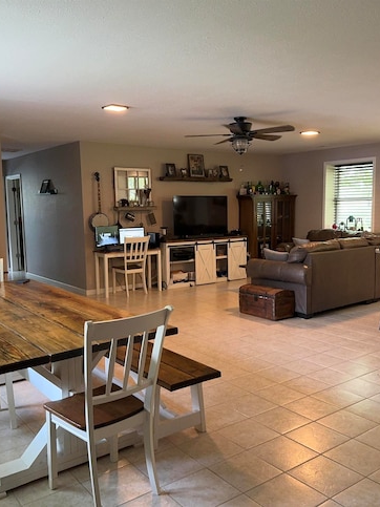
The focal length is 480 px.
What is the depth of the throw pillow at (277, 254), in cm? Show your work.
Opposite edges: (262, 253), (287, 257)
Physical span ~ 32.0 cm
Span in pixels = sqrt((287 - 262)**2 + (257 - 253)**2) = 25 px
Distance = focal length * physical span / span in pixels = 480 * 32.0 / 25 = 614.4 cm
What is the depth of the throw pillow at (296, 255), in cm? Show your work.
Opposite edges: (288, 254), (307, 254)
Physical span ~ 23.1 cm
Span in pixels = 307 - 288 = 19 px
Distance = focal length * physical span / span in pixels = 480 * 23.1 / 19 = 583.6 cm
